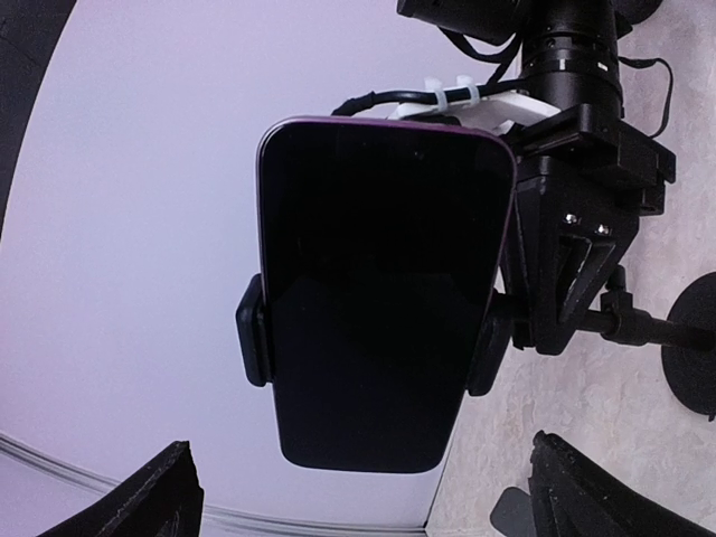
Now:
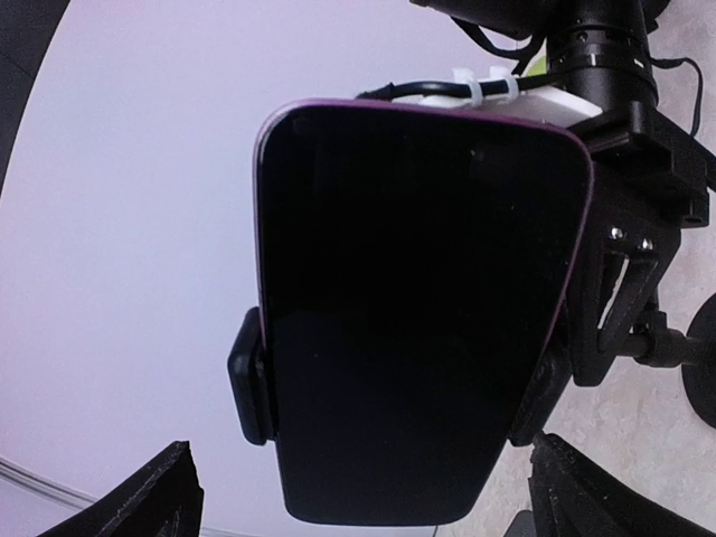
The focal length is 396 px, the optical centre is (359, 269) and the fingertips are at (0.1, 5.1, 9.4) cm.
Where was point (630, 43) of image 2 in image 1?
[595, 47]
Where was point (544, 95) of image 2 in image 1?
[504, 99]
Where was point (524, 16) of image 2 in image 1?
[497, 25]
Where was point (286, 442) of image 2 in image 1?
[282, 388]
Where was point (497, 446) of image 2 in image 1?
[458, 397]
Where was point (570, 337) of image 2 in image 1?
[530, 310]
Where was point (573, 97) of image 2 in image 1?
[532, 101]
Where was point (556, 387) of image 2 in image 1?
[499, 342]
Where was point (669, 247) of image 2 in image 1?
[627, 233]
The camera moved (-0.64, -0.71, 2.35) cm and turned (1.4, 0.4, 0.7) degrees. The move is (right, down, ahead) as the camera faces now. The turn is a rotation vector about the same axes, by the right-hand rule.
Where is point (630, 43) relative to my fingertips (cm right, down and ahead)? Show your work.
Same point in image 1: (595, 47)
Lens distortion: too large to triangulate
Depth by eye ~ 12.8 cm
Right of the camera ~ 12.2 cm
Down from the camera ~ -10.2 cm
Offset = (right, down, depth) - fingertips = (12.2, -10.2, 12.8) - (0.1, 5.1, 9.4) = (12.1, -15.3, 3.4) cm
Would closing now pinch that exact spot? no
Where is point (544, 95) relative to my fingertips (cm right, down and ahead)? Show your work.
Same point in image 1: (504, 99)
Lens distortion: too large to triangulate
Depth by eye ~ 11.9 cm
Right of the camera ~ 6.5 cm
Down from the camera ~ -6.1 cm
Offset = (right, down, depth) - fingertips = (6.5, -6.1, 11.9) - (0.1, 5.1, 9.4) = (6.4, -11.2, 2.5) cm
Would closing now pinch that exact spot? no
